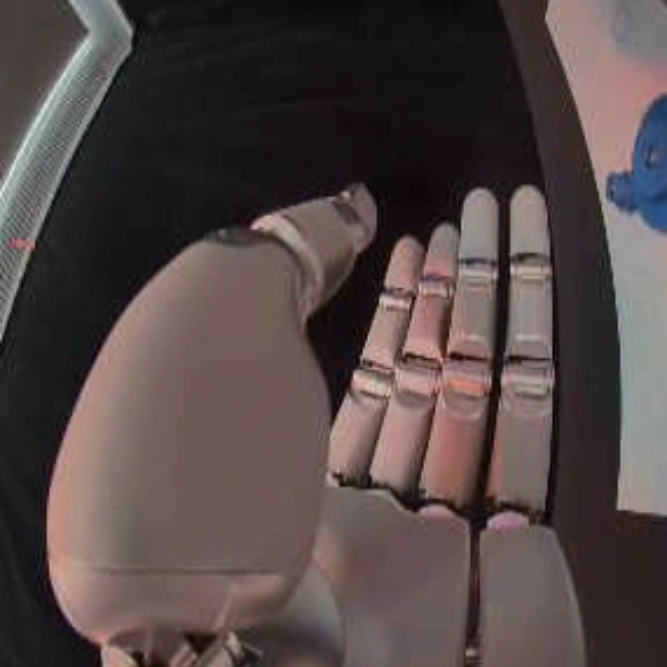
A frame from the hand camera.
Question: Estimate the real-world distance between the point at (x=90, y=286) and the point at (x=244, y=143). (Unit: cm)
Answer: 51.3 cm.

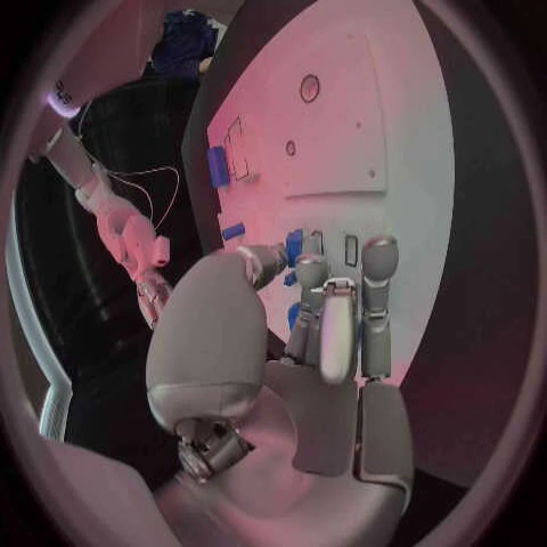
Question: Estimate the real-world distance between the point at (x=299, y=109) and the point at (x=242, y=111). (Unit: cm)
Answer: 10.7 cm.

